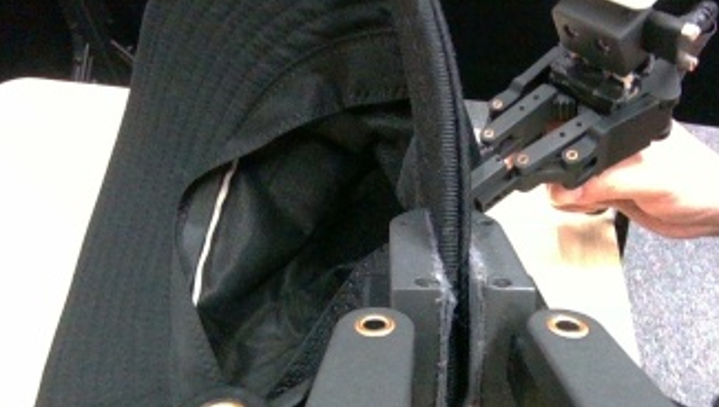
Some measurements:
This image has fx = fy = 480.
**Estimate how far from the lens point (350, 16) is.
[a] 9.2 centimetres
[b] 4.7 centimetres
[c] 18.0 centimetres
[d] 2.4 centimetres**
c

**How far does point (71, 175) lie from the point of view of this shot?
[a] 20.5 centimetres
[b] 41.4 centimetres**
b

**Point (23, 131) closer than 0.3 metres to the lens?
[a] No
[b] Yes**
a

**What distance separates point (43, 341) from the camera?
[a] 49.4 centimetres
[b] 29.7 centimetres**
b

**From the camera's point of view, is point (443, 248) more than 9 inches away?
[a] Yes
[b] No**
b

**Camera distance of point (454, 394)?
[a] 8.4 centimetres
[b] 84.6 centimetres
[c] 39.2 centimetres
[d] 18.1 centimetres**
a

